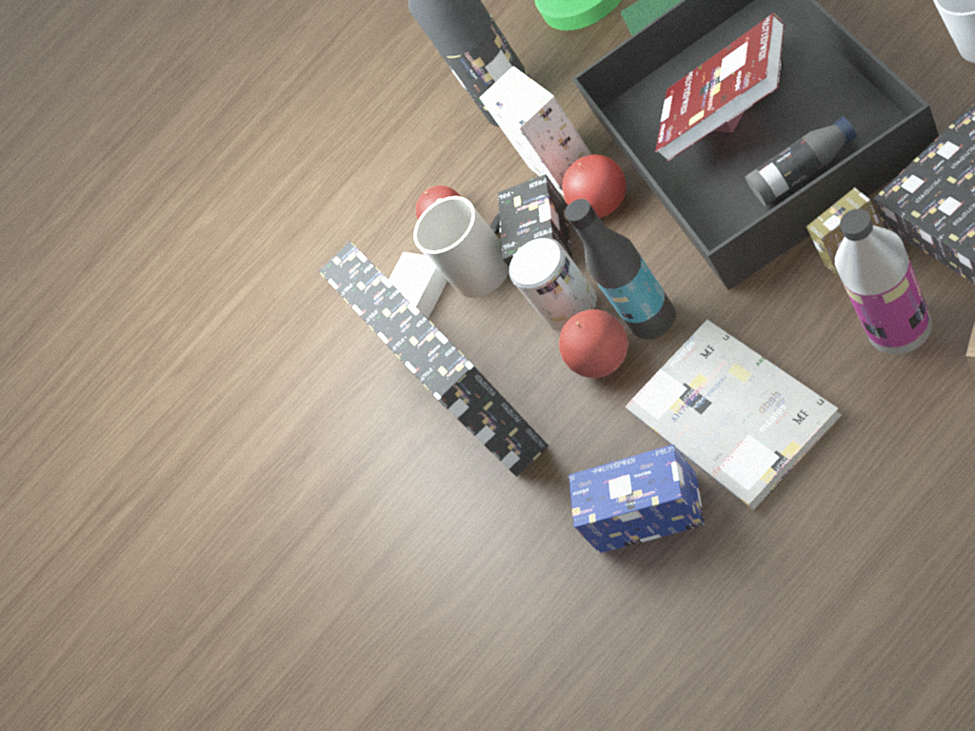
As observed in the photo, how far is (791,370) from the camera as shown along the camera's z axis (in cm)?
145.9

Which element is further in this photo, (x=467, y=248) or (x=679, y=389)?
(x=467, y=248)

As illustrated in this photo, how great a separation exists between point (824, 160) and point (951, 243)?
0.748 feet

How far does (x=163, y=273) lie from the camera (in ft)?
6.886

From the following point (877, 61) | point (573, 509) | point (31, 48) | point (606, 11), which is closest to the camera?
point (573, 509)

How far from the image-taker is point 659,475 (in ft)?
4.539

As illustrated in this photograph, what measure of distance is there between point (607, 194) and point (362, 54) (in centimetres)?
68.0

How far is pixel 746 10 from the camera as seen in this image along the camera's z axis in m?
1.777

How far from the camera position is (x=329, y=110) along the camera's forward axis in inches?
83.13

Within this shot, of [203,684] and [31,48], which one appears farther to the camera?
[31,48]

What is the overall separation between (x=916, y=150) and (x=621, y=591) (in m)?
0.620

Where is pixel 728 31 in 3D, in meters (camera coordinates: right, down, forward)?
(0.332, -0.460, 1.773)

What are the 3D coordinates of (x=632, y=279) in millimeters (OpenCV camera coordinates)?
(167, -99, 1482)

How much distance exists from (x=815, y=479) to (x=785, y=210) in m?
0.324

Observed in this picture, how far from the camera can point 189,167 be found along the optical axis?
2.217 meters

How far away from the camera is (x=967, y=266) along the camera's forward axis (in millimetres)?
1382

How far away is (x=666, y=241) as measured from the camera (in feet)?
5.382
